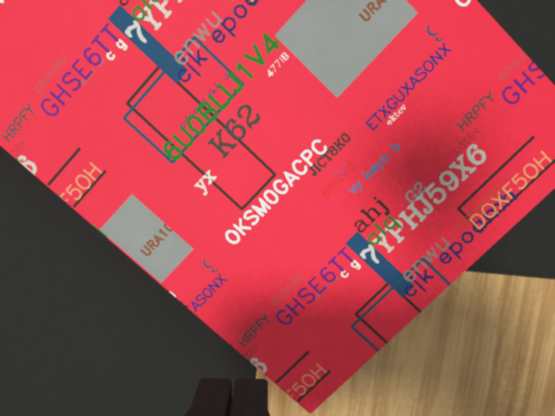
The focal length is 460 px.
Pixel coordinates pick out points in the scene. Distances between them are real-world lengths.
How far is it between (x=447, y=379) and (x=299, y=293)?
0.096 m

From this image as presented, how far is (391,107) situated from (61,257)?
161 mm

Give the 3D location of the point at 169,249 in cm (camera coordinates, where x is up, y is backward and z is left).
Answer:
(-1.6, -18.1, 4.3)

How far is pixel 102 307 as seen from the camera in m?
0.218

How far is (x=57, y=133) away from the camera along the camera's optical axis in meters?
0.173

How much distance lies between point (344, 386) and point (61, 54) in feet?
0.624

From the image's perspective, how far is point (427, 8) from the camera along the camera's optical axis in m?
0.164

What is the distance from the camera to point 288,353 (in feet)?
0.620

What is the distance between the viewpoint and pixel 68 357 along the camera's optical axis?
22.3 centimetres

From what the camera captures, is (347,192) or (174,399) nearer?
(347,192)

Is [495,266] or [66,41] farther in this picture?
[495,266]

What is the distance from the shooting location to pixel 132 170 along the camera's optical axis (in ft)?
0.575

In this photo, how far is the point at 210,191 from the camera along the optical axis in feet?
0.579

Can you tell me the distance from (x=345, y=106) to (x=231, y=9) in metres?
0.054

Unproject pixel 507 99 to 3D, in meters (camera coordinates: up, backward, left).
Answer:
(0.040, -0.169, -0.085)

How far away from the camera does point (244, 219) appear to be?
0.586ft
